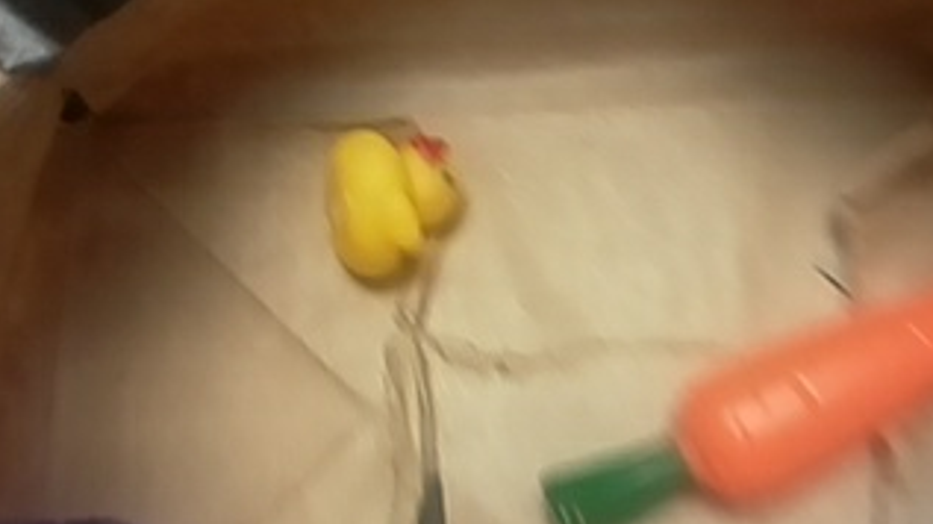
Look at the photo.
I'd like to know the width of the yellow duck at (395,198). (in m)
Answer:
0.030
